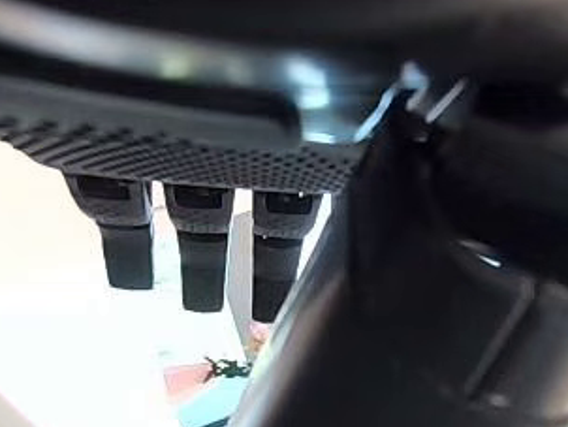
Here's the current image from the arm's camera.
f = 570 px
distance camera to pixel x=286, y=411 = 57 mm
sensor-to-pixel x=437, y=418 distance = 52 mm
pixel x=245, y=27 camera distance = 51 mm
